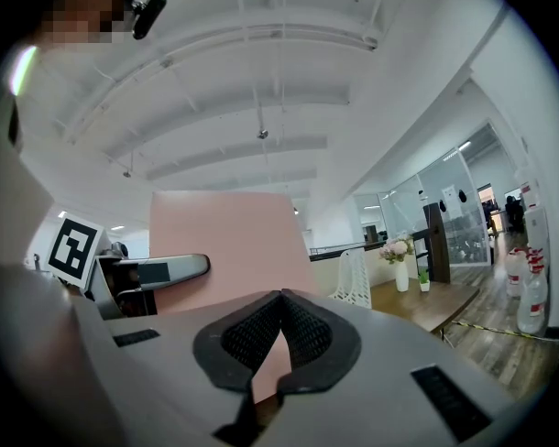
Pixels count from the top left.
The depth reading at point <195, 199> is 0.2 m.
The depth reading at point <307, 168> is 4.2 m.
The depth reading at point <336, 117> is 2.5 m.
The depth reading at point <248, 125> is 2.5 m.
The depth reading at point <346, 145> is 2.4 m.
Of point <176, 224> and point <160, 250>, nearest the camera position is point <160, 250>.
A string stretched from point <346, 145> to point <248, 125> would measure 2.1 m.
